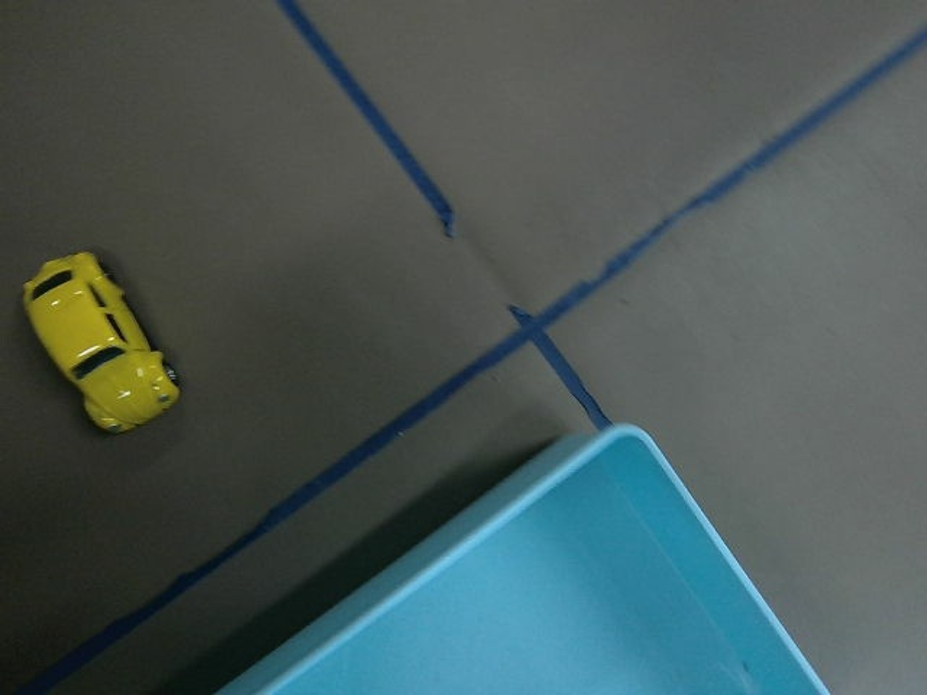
how long is the car
(a) 0.023 m
(b) 0.048 m
(c) 0.102 m
Answer: c
distance from camera to the car?
(a) 0.679 m
(b) 0.183 m
(c) 0.352 m
(d) 1.309 m
Answer: c
